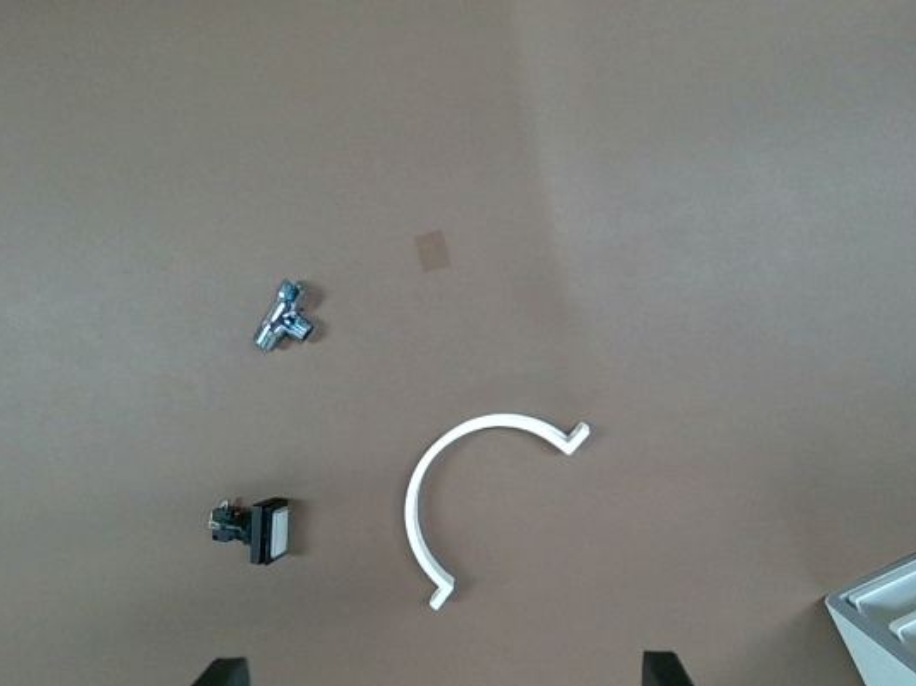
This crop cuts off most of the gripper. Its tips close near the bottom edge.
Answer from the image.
(1) How far to the left or right of where the gripper is pointing is the white C-shaped clip seen at (567, 443), in cm? Use signs: + is right.
Solution: 7.1
(2) How far in front of the tool tip does the white C-shaped clip seen at (567, 443) sit along the approach axis, ignoring sideways offset, in cm?
Solution: 37.8
(3) How far should the fingers shift up or down, in the wrist frame, to be in line with the white C-shaped clip seen at (567, 443), in cm? Use signs: + is up.
Solution: 0.8
